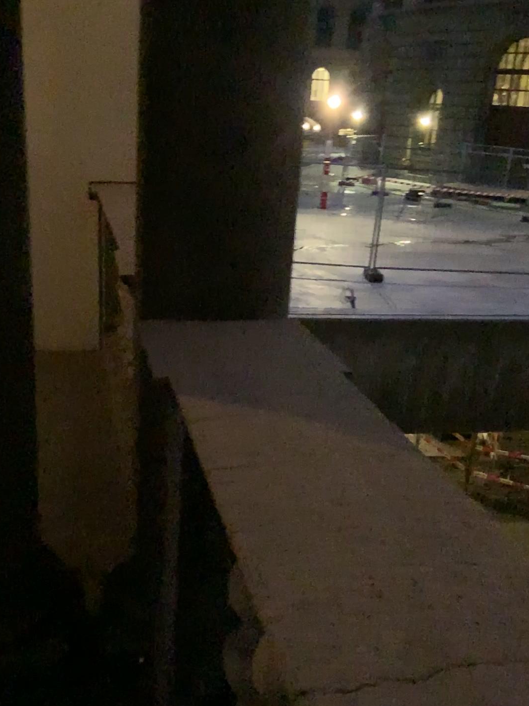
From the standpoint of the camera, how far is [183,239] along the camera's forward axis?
1.88 metres

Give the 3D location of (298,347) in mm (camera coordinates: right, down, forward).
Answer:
(73, -12, 1696)

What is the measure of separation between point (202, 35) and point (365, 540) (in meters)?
1.25

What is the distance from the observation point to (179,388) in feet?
4.54

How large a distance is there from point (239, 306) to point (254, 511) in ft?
3.29

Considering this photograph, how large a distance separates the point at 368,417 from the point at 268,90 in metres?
0.86

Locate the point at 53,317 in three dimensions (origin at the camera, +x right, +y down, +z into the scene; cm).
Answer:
(-124, -21, 459)

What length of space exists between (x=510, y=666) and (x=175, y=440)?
1.26m

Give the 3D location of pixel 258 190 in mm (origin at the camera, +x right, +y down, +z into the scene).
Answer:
(-16, -382, 1878)

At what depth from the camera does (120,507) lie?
2.95m

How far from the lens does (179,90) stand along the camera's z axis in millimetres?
1789

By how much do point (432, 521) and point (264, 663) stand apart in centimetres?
39

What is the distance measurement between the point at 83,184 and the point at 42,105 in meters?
0.46

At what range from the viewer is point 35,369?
4299 mm

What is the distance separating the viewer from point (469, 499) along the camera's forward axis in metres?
1.11

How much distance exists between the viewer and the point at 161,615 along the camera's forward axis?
204 centimetres

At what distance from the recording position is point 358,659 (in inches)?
28.6

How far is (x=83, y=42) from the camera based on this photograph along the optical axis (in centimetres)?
425
